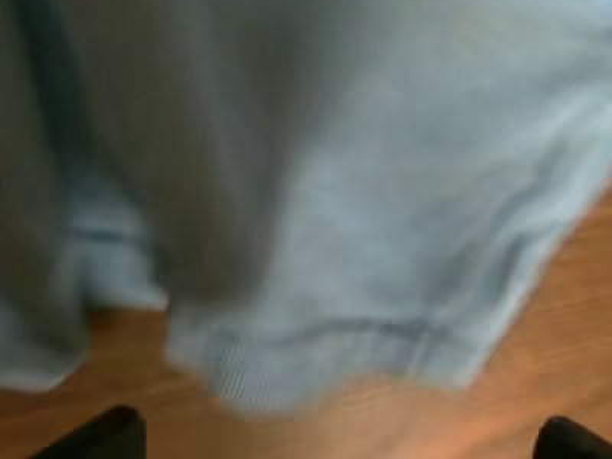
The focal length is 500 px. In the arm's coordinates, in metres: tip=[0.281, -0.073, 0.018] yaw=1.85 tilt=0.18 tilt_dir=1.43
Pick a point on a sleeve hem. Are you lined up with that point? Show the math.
Sleeve hem: at (311, 349)
Going straight down, the gripper lands at: (320, 336)
Error right in the picture: about -0.002 m
Error up in the picture: about -0.005 m
Picture right, in the arm's axes = (cos(yaw), sin(yaw)) = (cos(1.85), sin(1.85)) = (-0.276, 0.961)
Picture up, in the arm's axes = (-sin(yaw), cos(yaw)) = (-0.961, -0.276)
Move = error right * picture right + error up * picture up = -0.002 * (-0.276, 0.961) + (-0.005) * (-0.961, -0.276) = (0.005, -0.001) m
New position = tip + move = (0.281, -0.073) + (0.005, -0.001) = (0.286, -0.074) m
Length of the move = sqrt(0.005^2 + (-0.001)^2) = 0.005 m
Lined up (within 0.02 m)? 0.005 < 0.02, so yes
